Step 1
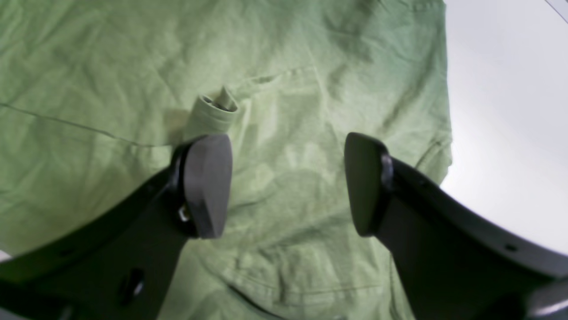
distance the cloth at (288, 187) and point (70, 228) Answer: Around 15.9 centimetres.
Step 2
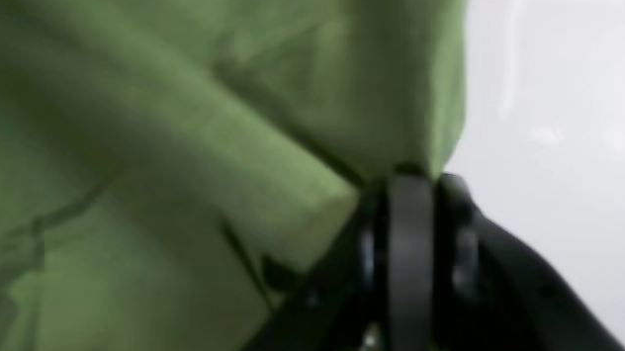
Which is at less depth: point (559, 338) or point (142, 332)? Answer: Point (559, 338).
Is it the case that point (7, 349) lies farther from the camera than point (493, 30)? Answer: No.
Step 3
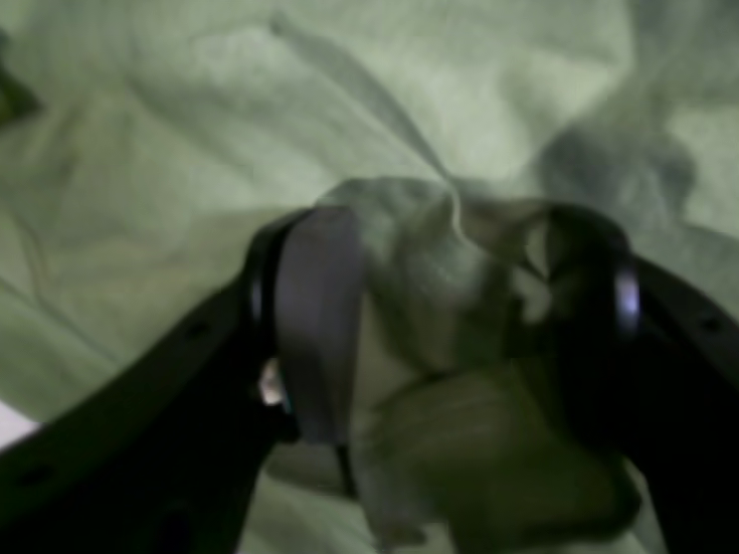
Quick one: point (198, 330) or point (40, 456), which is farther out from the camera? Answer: Point (198, 330).
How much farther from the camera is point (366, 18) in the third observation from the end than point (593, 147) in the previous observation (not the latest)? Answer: 4.7 centimetres.
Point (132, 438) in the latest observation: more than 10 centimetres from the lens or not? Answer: No.
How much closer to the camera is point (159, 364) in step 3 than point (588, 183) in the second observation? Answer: 10.3 centimetres.
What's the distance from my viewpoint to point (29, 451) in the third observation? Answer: Around 6.5 centimetres.
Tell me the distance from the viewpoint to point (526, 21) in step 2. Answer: Around 18.7 centimetres.
